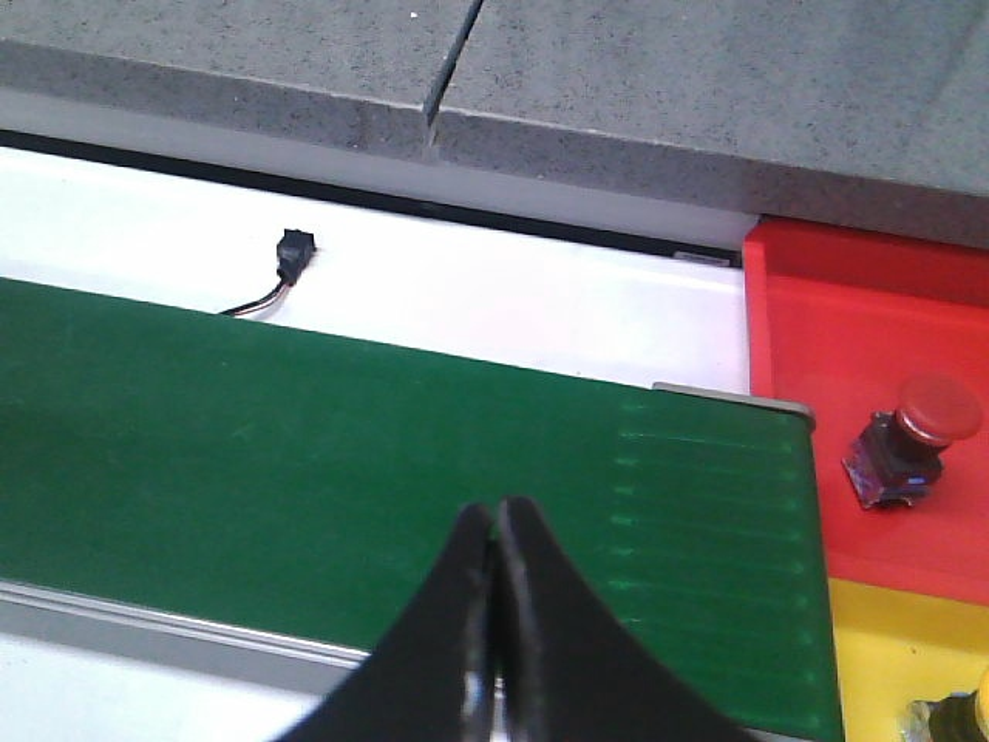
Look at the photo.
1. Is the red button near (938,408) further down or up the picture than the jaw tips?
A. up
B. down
A.
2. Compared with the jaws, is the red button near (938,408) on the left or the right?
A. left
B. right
B.
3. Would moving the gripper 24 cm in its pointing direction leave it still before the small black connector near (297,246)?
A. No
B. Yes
B.
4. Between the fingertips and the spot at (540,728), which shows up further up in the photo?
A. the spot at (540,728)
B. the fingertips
B.
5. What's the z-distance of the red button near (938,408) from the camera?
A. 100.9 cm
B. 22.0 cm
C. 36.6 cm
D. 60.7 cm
C.
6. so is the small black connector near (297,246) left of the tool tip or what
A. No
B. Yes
B.
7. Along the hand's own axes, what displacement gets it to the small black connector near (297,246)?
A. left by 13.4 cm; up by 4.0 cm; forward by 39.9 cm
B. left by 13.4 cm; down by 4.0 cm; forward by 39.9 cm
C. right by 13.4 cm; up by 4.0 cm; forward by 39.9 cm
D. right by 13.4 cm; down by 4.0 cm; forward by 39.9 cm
B.
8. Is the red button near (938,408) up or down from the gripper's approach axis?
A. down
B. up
A.
